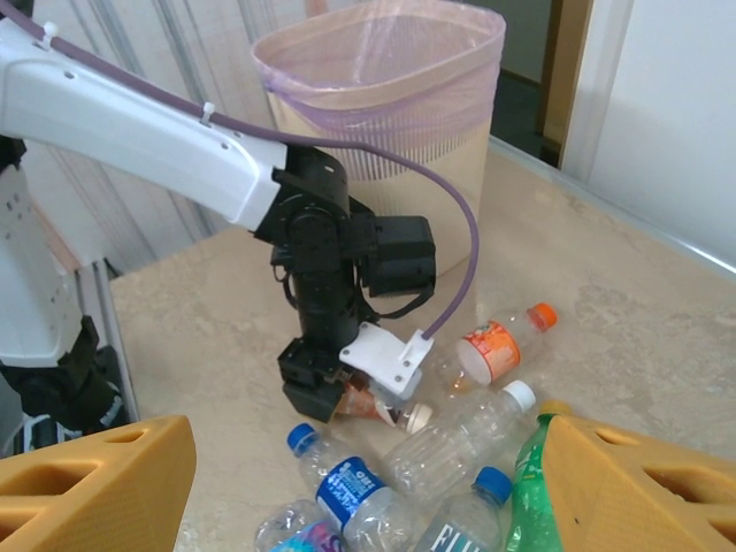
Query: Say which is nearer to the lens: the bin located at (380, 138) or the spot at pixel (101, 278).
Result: The bin located at (380, 138).
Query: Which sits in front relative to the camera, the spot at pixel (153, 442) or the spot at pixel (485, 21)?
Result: The spot at pixel (153, 442).
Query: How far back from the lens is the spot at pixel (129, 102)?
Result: 27.7 centimetres.
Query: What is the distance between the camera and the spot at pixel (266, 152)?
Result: 31.8 centimetres.
